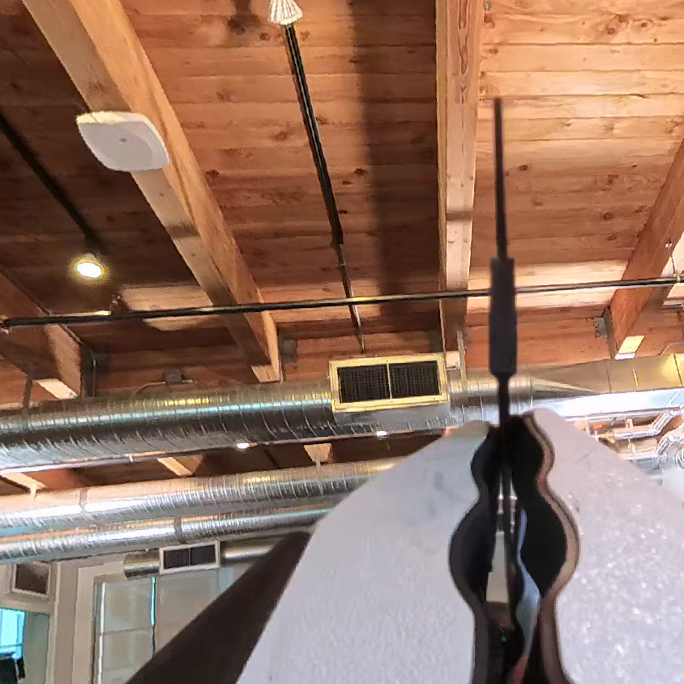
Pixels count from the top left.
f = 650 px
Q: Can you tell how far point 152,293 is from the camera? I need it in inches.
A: About 175.4 in
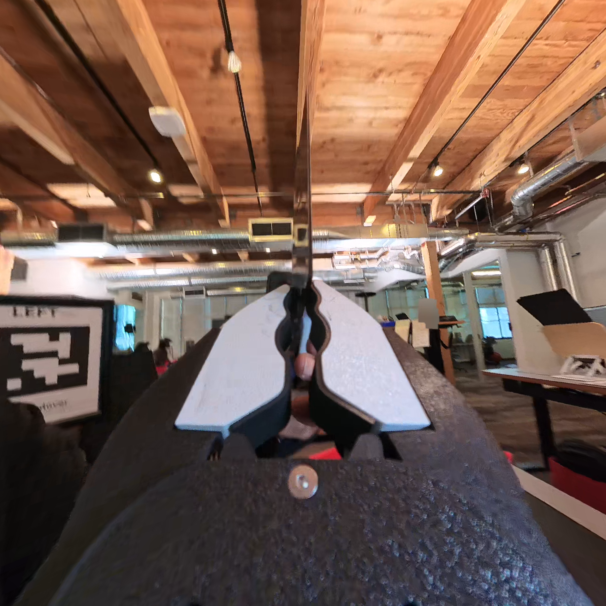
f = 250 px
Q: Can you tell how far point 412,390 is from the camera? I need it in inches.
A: About 2.8 in
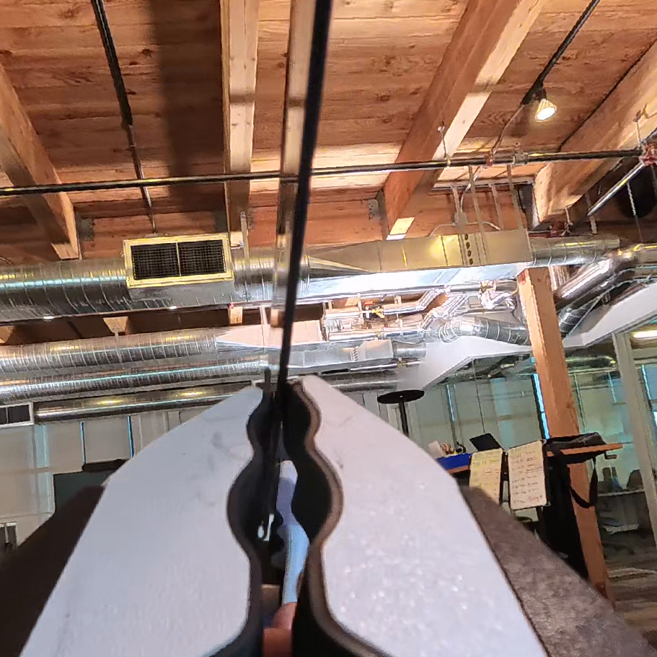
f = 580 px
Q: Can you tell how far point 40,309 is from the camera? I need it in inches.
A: About 153.7 in
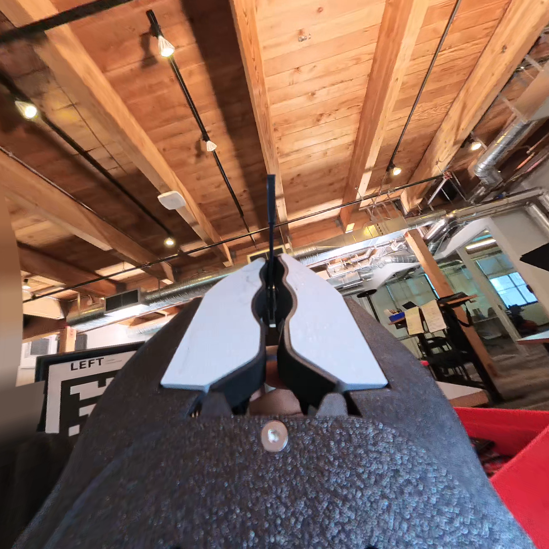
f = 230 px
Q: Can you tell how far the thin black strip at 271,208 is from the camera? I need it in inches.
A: About 4.2 in
